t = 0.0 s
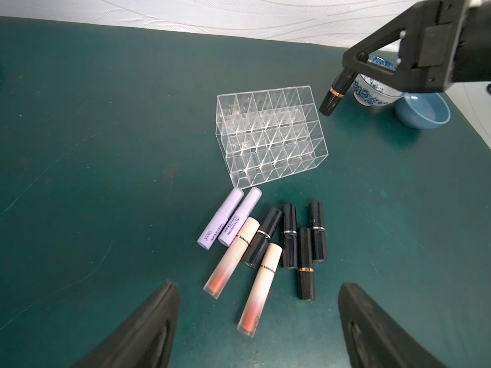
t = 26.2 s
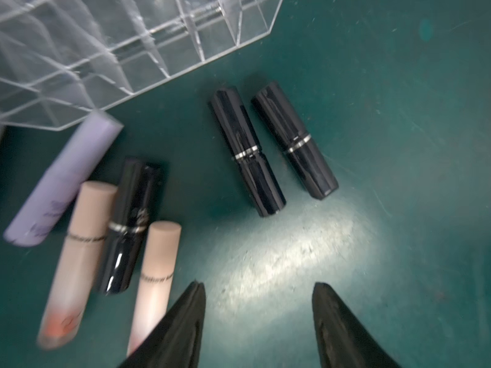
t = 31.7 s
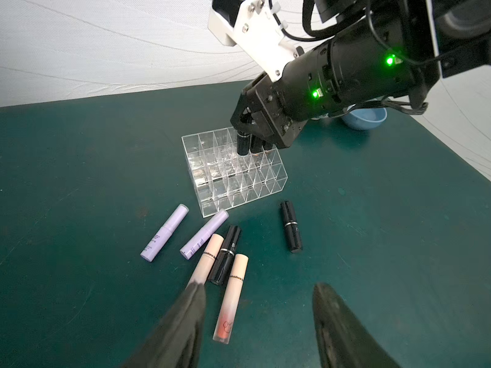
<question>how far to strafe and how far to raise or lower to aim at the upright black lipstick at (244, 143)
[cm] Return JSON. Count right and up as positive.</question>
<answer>{"right_cm": -2.0, "up_cm": 0.3}</answer>
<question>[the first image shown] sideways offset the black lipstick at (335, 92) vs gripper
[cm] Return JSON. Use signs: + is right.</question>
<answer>{"right_cm": 9.1}</answer>
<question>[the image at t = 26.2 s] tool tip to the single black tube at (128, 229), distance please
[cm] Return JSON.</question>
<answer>{"estimate_cm": 8.3}</answer>
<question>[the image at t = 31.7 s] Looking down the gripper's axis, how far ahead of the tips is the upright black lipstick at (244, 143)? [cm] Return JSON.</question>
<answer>{"estimate_cm": 20.2}</answer>
